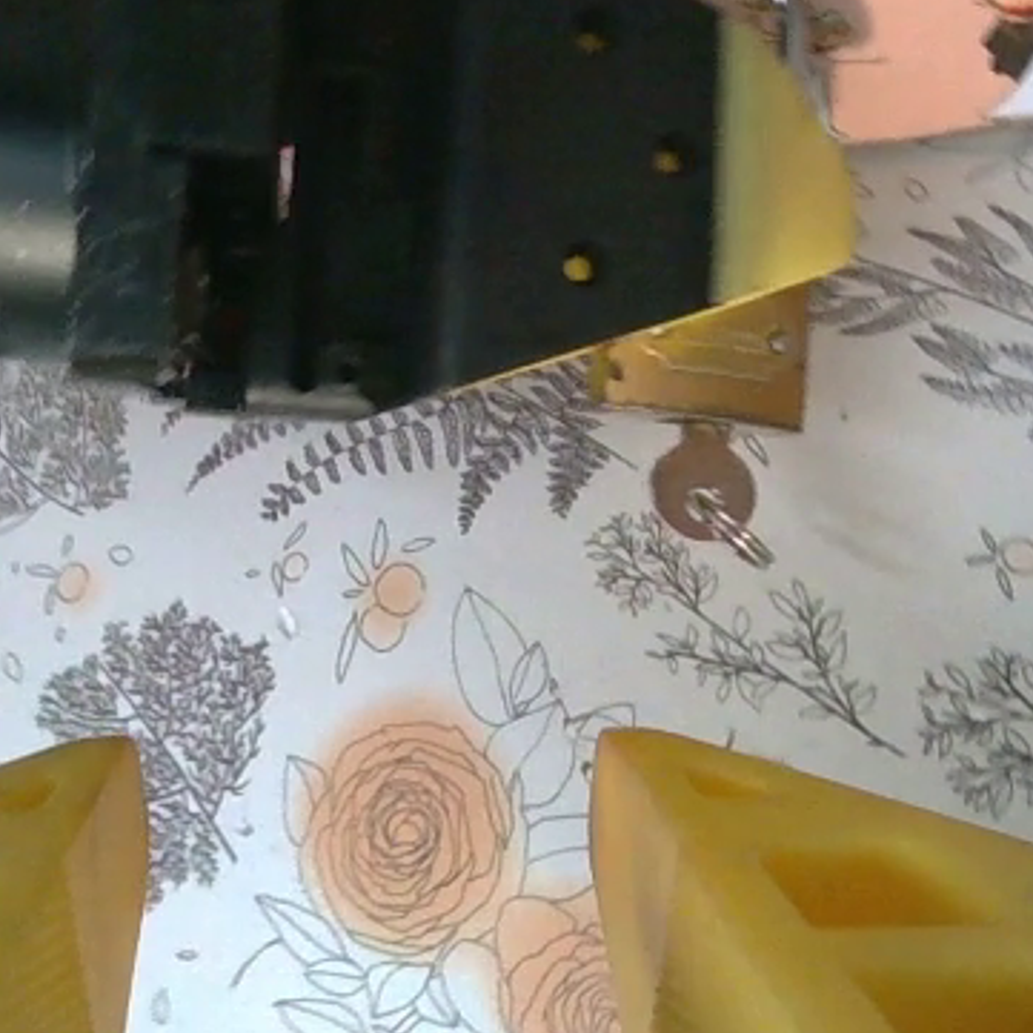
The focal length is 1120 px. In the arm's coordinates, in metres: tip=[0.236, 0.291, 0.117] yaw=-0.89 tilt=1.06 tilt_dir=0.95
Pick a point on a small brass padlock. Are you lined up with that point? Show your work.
Small brass padlock: pixel (711, 370)
Where the gripper would land, going straight down: (658, 910)
Error right in the image ≈ 0.030 m
Error up in the image ≈ 0.061 m
Image right, in the arm's axes = (cos(yaw), sin(yaw)) = (cos(-0.89), sin(-0.89)) = (0.629, -0.777)
Image up, in the arm's axes = (-sin(yaw), cos(yaw)) = (0.777, 0.629)
Move = error right × image right + error up × image up = 0.030 × (0.629, -0.777) + 0.061 × (0.777, 0.629) = (0.066, 0.015) m
New position = tip + move = (0.236, 0.291) + (0.066, 0.015) = (0.302, 0.306) m
Distance to move = √(0.066² + 0.015²) = 0.068 m
Lined up (within 0.02 m)? 0.068 ≥ 0.02, so no
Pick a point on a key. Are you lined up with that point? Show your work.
Key: pixel (711, 490)
Where the gripper would land, going straight down: (658, 910)
Error right in the image ≈ 0.021 m
Error up in the image ≈ 0.067 m
Image right, in the arm's axes = (cos(yaw), sin(yaw)) = (cos(-0.89), sin(-0.89)) = (0.629, -0.777)
Image up, in the arm's axes = (-sin(yaw), cos(yaw)) = (0.777, 0.629)
Move = error right × image right + error up × image up = 0.021 × (0.629, -0.777) + 0.067 × (0.777, 0.629) = (0.065, 0.026) m
New position = tip + move = (0.236, 0.291) + (0.065, 0.026) = (0.301, 0.317) m
Distance to move = √(0.065² + 0.026²) = 0.070 m
Lined up (within 0.02 m)? 0.070 ≥ 0.02, so no
